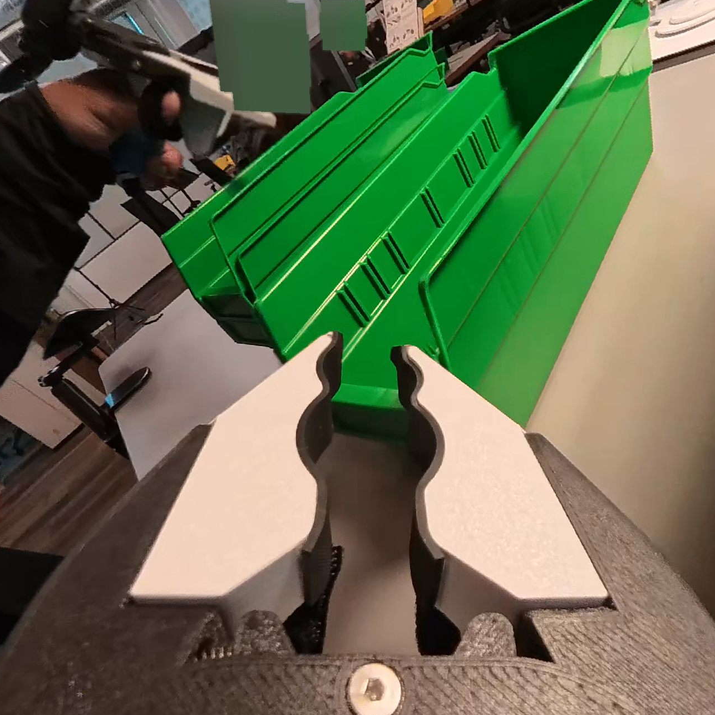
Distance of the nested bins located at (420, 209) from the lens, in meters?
0.271 meters.

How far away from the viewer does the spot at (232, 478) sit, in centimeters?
8.2 centimeters.

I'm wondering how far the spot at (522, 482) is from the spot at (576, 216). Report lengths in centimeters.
19.5 centimeters.

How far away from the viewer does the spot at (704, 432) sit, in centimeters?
15.7 centimeters.

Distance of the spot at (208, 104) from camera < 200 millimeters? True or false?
False.

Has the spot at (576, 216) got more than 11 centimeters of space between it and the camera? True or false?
True.

